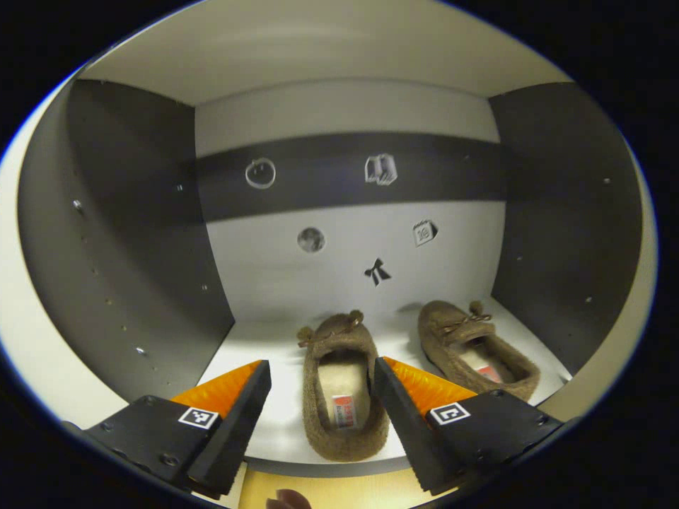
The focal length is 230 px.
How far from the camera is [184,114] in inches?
8.26

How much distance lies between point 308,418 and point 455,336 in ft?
0.547

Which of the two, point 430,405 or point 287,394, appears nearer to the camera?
point 430,405

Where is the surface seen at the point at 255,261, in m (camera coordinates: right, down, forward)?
(-0.126, 0.011, 0.324)

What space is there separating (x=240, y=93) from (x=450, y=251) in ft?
1.429

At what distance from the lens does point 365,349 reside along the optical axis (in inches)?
8.12

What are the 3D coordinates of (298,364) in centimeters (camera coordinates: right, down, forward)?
(-5.2, 16.7, 26.5)

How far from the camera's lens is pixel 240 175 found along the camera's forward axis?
28.0 centimetres

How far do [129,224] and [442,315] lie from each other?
367 mm

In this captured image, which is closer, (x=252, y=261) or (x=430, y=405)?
(x=430, y=405)

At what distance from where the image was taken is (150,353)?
0.478 ft

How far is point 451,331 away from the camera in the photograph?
20.9 centimetres

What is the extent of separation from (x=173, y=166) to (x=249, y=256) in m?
0.189

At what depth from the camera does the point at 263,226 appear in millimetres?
308

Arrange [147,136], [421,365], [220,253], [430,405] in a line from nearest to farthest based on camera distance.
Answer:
1. [430,405]
2. [147,136]
3. [421,365]
4. [220,253]

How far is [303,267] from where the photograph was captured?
1.094ft

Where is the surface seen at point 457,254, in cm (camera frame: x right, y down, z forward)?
(19.8, 0.0, 34.3)

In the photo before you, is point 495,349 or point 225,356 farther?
point 225,356

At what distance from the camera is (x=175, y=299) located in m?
0.215

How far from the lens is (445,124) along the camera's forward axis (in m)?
0.270

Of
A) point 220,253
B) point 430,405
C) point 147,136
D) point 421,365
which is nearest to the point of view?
point 430,405

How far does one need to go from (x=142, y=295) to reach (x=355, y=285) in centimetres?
29.1

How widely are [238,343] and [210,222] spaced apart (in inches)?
8.67
